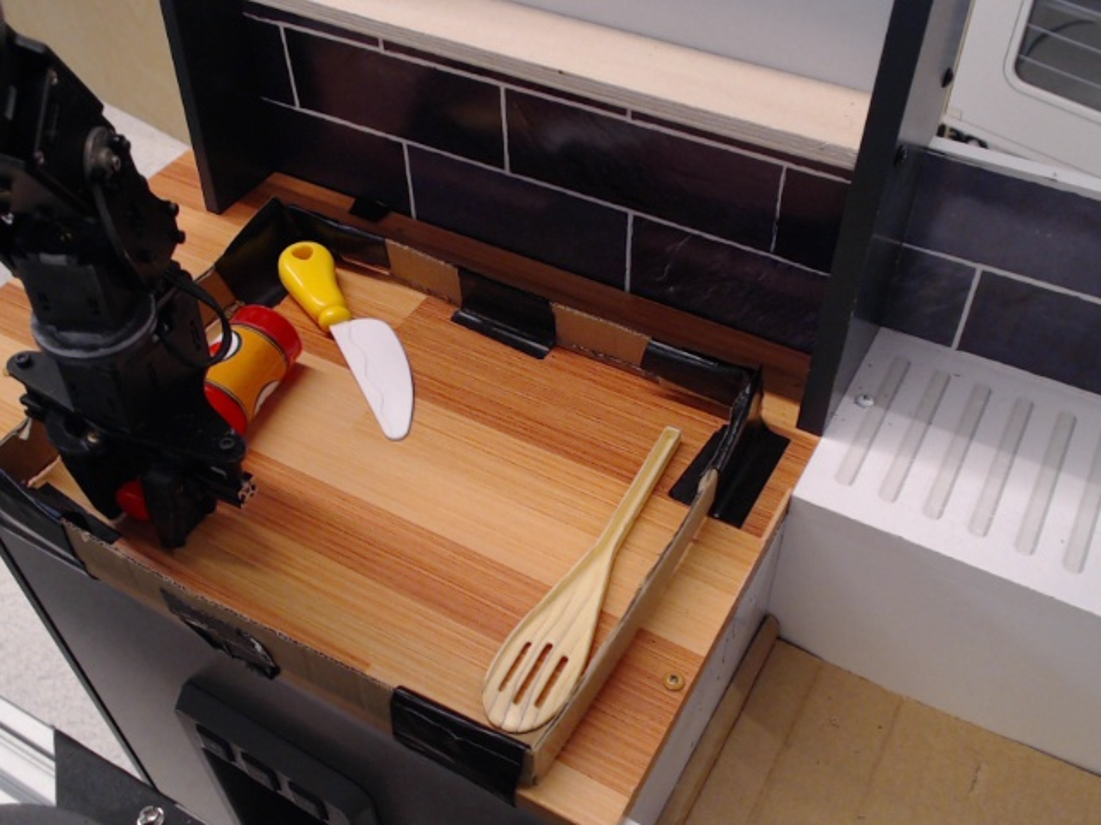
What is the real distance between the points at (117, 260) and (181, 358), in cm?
5.8
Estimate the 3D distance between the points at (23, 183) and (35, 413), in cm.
16.9
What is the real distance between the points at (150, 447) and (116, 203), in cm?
11.6
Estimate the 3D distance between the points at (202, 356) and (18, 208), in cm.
11.2
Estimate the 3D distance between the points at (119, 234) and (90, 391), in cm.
7.5
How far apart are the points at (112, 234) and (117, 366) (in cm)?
5.6
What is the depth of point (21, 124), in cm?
26.6
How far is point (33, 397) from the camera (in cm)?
40.6
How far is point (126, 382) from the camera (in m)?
0.36
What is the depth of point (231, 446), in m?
0.38
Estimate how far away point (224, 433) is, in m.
0.38
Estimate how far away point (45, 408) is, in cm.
40.3
